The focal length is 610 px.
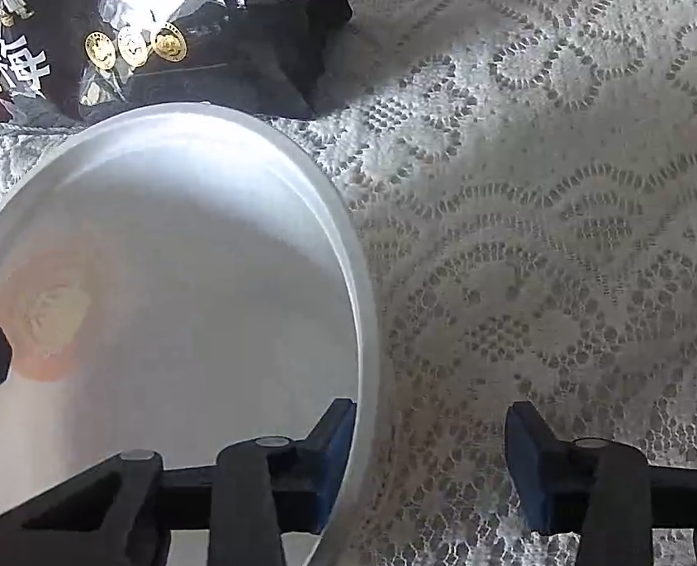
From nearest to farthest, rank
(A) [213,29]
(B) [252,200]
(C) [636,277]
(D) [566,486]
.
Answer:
(D) [566,486], (B) [252,200], (C) [636,277], (A) [213,29]

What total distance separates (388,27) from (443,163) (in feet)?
0.255

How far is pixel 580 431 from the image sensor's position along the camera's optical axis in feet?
0.542

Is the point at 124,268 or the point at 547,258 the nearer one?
the point at 124,268

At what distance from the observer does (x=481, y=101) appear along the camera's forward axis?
0.720 ft

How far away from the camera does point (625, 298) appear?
17.5 cm

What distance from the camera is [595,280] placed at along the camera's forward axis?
181mm

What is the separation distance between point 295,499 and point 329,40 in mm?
216

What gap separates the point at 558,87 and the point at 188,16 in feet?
0.451

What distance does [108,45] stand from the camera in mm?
216

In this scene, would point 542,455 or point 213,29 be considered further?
point 213,29

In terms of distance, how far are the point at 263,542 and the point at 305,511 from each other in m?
0.024

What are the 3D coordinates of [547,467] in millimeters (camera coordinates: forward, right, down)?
(91, 31, 30)

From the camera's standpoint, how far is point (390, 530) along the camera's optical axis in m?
0.175

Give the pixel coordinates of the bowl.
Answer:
(155, 305)

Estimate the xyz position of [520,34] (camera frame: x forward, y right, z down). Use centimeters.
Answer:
(22.6, 6.7, -10.0)

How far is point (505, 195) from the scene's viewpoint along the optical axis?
0.202 meters

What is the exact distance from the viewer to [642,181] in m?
0.186
